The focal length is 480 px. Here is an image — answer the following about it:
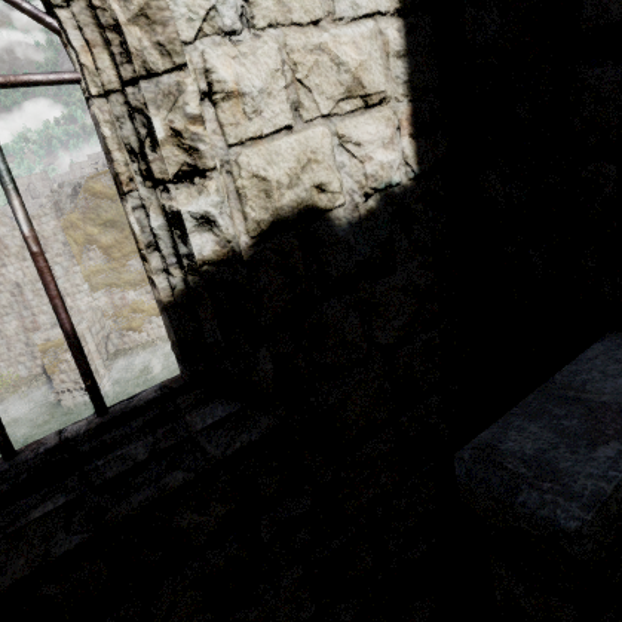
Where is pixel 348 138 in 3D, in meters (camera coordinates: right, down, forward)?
(0.18, -0.85, 2.27)

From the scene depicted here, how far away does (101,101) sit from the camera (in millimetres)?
1795

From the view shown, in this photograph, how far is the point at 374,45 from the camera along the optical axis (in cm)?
226

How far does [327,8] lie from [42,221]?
25957 mm

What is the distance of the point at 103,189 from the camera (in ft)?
78.1

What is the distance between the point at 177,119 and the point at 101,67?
338 mm

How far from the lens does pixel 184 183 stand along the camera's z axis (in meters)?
1.86

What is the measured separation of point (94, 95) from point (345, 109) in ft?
3.64

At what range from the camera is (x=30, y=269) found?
2492 centimetres

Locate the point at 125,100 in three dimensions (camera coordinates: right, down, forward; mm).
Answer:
(-724, -826, 1788)

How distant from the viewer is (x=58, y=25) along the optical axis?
67.1 inches

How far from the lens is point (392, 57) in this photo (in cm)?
233

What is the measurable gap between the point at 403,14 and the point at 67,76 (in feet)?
5.34

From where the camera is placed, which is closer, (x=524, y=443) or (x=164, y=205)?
(x=524, y=443)

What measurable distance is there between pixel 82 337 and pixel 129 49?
24.2 metres

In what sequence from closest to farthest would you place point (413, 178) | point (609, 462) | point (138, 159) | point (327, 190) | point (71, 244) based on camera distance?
1. point (609, 462)
2. point (138, 159)
3. point (327, 190)
4. point (413, 178)
5. point (71, 244)

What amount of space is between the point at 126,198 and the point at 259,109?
674 millimetres

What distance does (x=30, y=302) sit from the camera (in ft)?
83.8

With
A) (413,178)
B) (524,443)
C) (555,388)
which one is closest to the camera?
(524,443)

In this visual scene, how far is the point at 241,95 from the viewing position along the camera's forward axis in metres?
1.94

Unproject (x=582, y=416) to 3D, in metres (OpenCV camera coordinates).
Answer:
(0.99, 0.38, 1.78)

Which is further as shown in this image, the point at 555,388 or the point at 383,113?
the point at 383,113

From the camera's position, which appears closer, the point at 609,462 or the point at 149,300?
the point at 609,462
